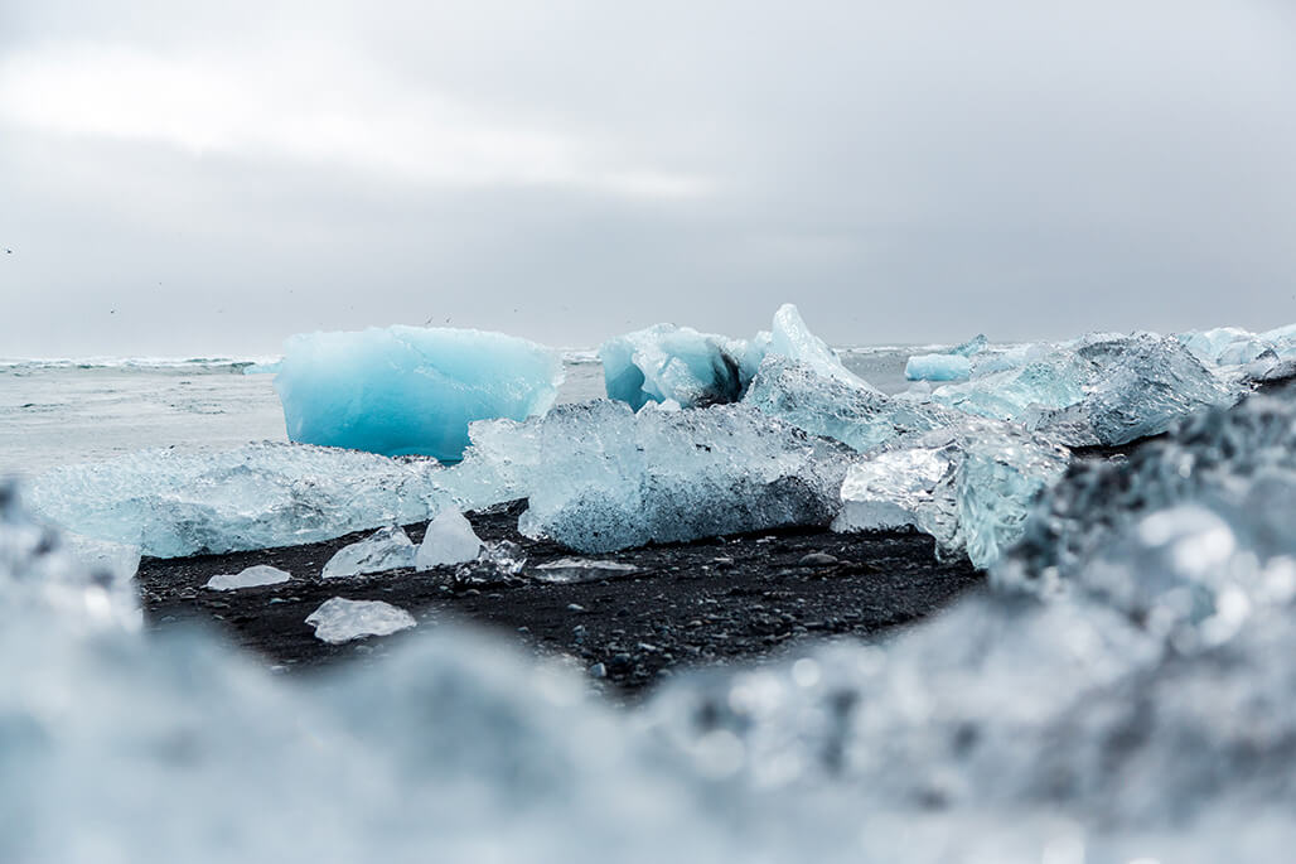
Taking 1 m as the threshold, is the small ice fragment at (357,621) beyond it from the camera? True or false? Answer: True
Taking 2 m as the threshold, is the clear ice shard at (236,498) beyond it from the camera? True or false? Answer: True
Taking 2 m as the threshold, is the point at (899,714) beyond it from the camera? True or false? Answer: False
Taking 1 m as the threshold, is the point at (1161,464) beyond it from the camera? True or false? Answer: True
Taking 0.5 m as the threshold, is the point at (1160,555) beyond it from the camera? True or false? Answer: True
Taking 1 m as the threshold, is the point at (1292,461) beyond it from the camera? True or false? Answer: True
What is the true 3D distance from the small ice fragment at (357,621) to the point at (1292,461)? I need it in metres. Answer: 1.80 m
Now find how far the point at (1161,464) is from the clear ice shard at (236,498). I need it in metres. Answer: 3.09 m
